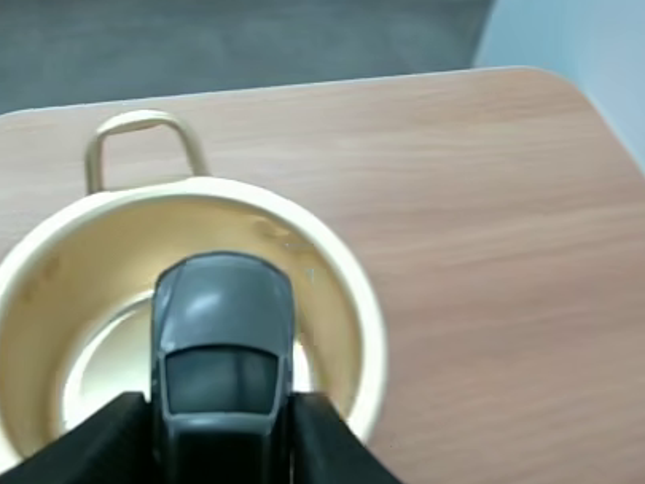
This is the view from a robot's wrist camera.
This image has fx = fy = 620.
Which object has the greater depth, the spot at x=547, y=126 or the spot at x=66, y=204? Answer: The spot at x=547, y=126
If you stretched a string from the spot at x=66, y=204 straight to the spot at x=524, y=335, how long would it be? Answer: Approximately 289 millimetres
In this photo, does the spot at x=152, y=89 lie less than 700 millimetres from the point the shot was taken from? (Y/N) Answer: N
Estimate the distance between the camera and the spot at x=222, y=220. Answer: Approximately 300 millimetres
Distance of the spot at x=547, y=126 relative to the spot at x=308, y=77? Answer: Approximately 1160 millimetres
